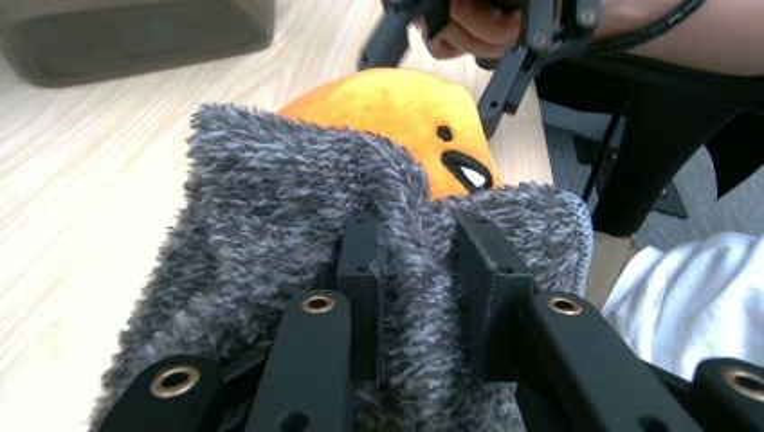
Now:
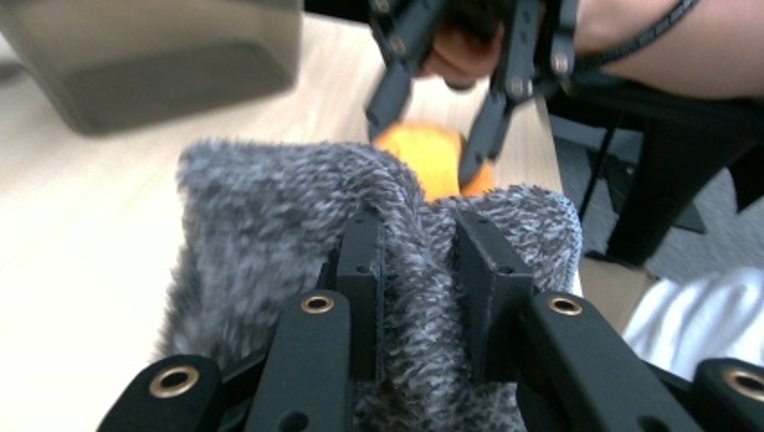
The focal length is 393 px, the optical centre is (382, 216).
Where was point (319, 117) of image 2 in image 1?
[295, 75]
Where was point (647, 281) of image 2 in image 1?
[632, 249]
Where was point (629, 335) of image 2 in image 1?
[614, 299]
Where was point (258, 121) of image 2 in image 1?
[228, 75]
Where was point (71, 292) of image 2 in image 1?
[14, 241]
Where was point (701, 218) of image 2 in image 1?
[683, 203]
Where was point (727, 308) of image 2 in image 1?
[711, 269]
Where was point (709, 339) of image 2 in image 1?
[693, 298]
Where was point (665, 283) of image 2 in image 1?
[650, 250]
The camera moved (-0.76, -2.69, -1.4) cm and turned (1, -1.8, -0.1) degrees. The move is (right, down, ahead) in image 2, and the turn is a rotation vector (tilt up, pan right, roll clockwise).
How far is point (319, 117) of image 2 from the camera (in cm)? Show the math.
Same point in image 1: (295, 75)
Lens distortion: small
Corrected for the turn = (295, 75) rotated by (-1, 1.8, 0.1) degrees = (309, 83)
Disparity in y = 83 - 117 = -34 px
Pixels from centre = 83 - 216 = -133 px
Depth = (focal length * move down - pixels from centre * move ahead) / disparity = (393 * (-2.69) - (-133) * (-1.4)) / (-34) = (-1057.17 - 186.2) / (-34) = -1243.37 / (-34) = 36.6 cm
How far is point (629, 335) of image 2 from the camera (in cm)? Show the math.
Same point in image 1: (614, 299)
Lens distortion: small
Corrected for the turn = (614, 299) rotated by (-1, 1.8, 0.1) degrees = (632, 308)
Disparity in y = 308 - 335 = -27 px
Pixels from centre = 308 - 216 = 92 px
Depth = (focal length * move down - pixels from centre * move ahead) / disparity = (393 * (-2.69) - 92 * (-1.4)) / (-27) = (-1057.17 - (-128.8)) / (-27) = -928.37 / (-27) = 34.4 cm
